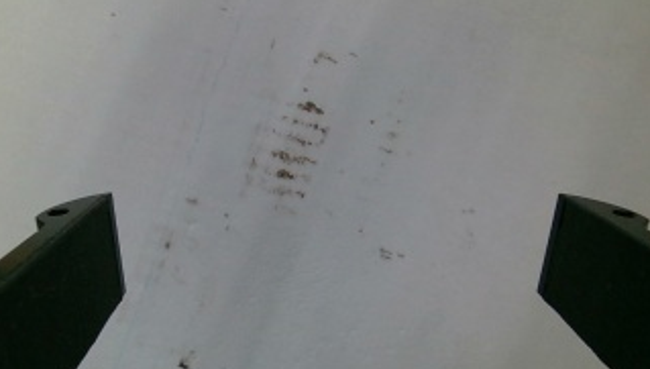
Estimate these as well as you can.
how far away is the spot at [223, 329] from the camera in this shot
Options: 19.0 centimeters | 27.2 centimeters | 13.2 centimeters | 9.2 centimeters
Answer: 27.2 centimeters
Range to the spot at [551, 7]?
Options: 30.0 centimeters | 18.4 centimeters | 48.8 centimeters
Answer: 30.0 centimeters
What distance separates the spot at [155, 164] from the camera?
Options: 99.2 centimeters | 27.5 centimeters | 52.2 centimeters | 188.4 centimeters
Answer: 27.5 centimeters
